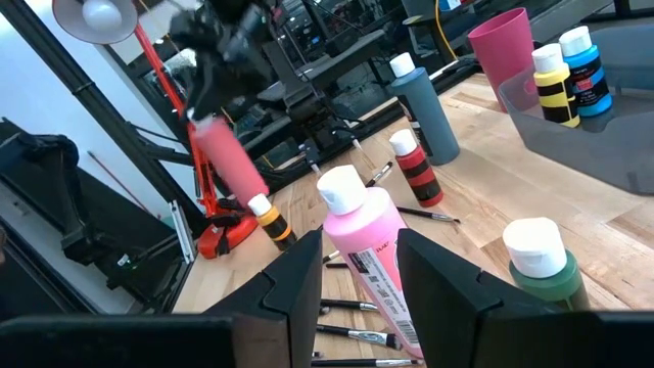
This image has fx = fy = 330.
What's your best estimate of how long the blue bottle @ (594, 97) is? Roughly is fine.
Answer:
Around 10 centimeters long.
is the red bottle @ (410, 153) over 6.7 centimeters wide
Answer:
no
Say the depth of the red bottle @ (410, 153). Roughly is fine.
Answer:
It's 39 centimeters away.
